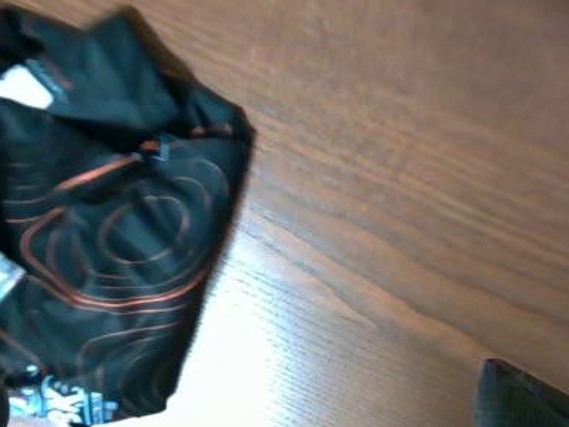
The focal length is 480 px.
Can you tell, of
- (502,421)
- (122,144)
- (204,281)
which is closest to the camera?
(502,421)

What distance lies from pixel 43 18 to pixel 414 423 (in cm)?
33.7

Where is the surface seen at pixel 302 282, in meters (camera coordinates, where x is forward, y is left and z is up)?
(0.291, -0.010, -0.042)

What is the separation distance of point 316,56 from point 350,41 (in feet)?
0.063

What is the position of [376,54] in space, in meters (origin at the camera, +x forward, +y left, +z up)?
(0.262, -0.049, 0.085)

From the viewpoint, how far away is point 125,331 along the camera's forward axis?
267 mm

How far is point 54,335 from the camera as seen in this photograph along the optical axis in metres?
0.262

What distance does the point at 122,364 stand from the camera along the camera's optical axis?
271mm

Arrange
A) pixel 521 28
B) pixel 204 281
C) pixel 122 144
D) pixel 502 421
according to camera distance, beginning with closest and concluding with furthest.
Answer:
pixel 502 421, pixel 521 28, pixel 122 144, pixel 204 281

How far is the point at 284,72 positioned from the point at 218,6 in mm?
52

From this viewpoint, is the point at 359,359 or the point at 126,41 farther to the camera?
the point at 359,359

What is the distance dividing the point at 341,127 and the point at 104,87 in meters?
0.138

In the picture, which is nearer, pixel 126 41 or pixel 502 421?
pixel 502 421

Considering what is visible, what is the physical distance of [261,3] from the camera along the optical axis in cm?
26.4

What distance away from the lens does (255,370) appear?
0.306 m

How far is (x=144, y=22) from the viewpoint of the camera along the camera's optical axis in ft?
0.896

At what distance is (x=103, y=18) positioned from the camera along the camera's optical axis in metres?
0.274

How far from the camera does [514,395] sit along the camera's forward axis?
86 millimetres

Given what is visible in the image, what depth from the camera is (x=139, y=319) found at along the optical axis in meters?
0.268

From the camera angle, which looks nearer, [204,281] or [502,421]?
[502,421]

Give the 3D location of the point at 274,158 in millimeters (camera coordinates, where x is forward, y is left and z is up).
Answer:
(279, 7, 32)

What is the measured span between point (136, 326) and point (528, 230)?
0.225 meters

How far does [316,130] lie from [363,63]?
0.043m
